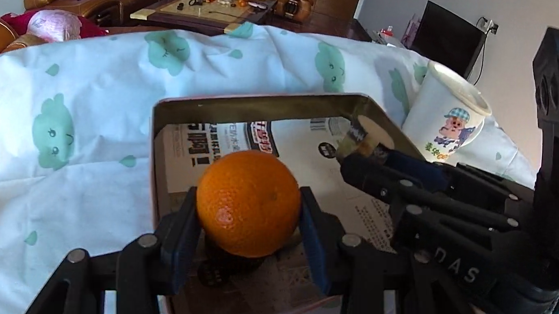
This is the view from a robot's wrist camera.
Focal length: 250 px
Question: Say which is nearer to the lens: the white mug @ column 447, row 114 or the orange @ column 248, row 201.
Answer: The orange

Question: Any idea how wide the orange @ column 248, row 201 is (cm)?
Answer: Around 4.2 centimetres

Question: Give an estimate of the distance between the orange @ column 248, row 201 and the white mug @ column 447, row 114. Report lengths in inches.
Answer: Around 9.3 inches

